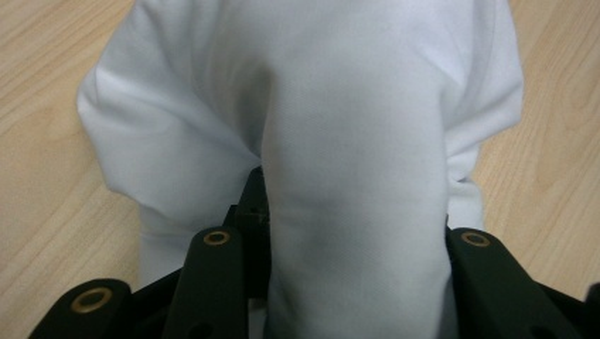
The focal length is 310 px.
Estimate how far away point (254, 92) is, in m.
0.073
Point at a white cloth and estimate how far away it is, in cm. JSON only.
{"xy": [351, 93], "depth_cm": 6.0}
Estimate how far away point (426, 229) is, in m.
0.057
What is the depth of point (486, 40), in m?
0.088
